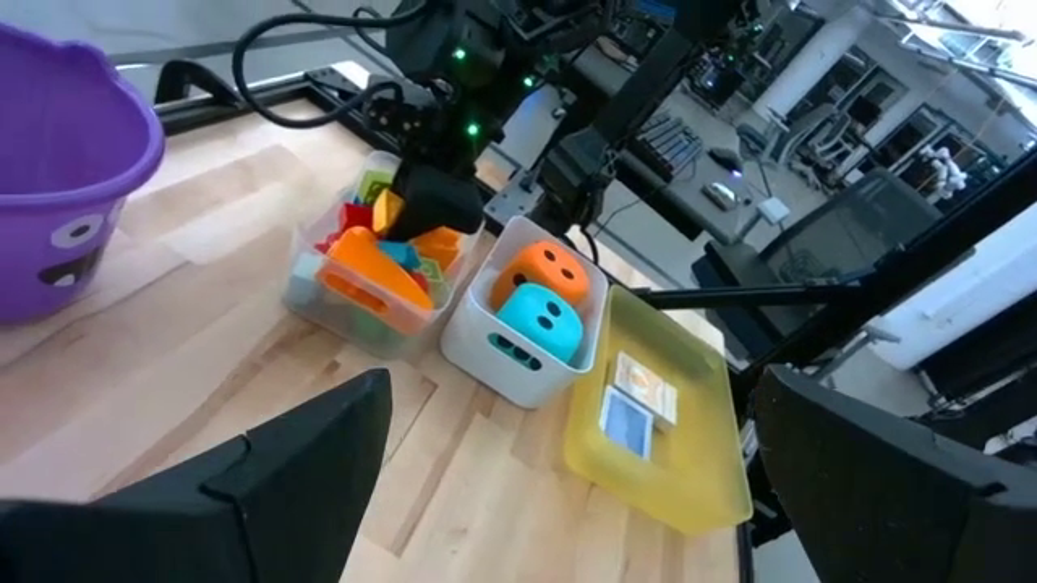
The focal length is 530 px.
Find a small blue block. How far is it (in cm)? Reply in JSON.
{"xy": [535, 313], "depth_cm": 50.1}
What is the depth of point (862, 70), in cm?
410.1
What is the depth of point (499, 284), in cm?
57.6
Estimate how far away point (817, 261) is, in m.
2.054
